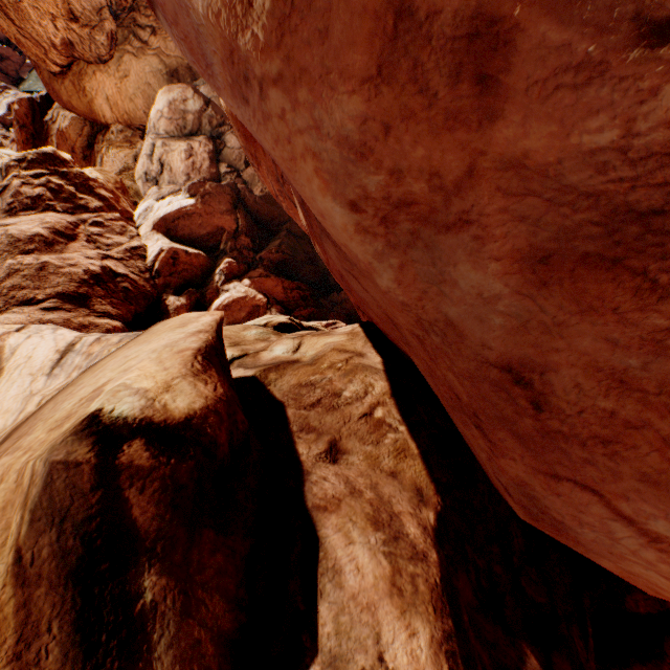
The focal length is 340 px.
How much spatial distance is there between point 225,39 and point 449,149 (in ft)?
7.78

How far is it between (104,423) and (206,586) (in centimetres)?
196

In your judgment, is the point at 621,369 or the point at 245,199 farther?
the point at 245,199

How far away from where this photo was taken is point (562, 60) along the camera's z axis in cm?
170

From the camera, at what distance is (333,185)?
10.9 ft

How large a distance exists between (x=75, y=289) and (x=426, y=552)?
19.4 meters

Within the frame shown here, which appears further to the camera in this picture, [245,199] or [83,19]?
[83,19]

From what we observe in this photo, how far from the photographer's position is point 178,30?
3.86 meters

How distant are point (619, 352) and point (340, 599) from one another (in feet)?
13.3

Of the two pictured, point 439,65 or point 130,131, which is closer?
point 439,65

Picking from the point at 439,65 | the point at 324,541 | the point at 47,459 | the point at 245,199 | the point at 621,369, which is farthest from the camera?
the point at 245,199

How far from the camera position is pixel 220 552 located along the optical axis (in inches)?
142

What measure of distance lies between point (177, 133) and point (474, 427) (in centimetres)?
3490

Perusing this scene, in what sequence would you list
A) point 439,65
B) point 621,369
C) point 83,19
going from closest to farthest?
point 439,65 < point 621,369 < point 83,19

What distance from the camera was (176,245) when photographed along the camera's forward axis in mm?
20484

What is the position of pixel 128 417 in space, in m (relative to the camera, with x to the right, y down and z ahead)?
(-2.24, 0.89, 3.62)

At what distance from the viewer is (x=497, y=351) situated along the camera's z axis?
3330mm

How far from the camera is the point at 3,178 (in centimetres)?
1969

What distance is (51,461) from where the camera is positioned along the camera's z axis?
122 inches

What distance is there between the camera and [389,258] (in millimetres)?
3820

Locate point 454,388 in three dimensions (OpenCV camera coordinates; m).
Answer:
(1.51, 0.68, 4.23)

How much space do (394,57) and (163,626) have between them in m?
4.88

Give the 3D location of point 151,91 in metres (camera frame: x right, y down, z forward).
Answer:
(-17.64, -23.36, 32.16)
